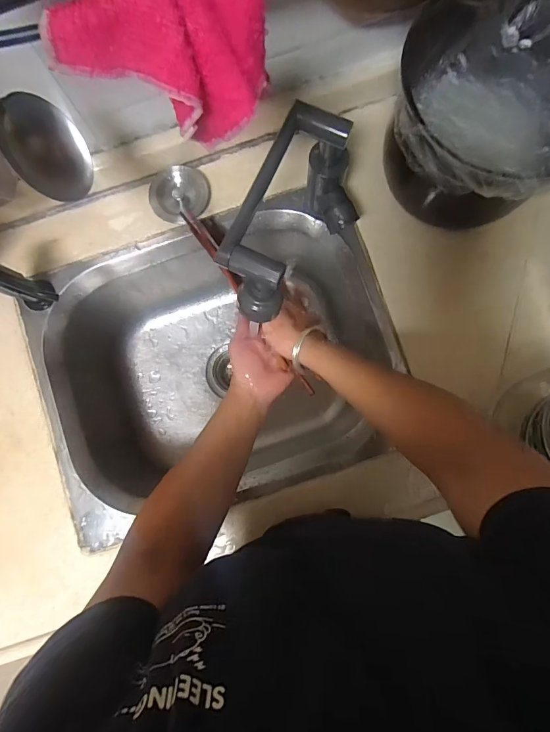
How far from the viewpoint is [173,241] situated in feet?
1.900

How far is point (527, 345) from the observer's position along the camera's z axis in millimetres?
528

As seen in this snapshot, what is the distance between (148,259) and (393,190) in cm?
37.3

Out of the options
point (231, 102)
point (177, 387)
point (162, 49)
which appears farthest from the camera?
point (177, 387)

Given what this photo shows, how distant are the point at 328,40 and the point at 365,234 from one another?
267 millimetres

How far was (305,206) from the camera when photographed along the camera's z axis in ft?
1.799

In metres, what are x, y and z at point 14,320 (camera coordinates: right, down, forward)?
(-0.379, -0.066, 0.547)

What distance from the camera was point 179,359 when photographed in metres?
0.740

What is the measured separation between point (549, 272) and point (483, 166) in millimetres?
249

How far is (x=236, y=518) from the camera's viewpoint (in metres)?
0.514

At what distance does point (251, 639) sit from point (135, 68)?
511 millimetres

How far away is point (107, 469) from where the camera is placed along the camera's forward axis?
0.583 meters

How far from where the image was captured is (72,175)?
0.387m

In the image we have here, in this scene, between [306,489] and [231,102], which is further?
[306,489]

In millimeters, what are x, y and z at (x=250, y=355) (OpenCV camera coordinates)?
(-30, -13, 464)

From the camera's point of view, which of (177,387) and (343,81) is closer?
(343,81)

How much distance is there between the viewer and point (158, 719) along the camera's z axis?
6.60 inches

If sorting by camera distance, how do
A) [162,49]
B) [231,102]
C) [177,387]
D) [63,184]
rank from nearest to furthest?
[162,49], [231,102], [63,184], [177,387]

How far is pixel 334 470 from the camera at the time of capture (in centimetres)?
51.8

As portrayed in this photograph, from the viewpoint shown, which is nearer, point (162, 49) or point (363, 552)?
point (162, 49)

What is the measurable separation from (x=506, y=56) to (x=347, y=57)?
0.205 metres

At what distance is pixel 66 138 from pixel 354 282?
0.379 metres

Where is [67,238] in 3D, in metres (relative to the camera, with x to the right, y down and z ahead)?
(-0.309, -0.189, 0.558)
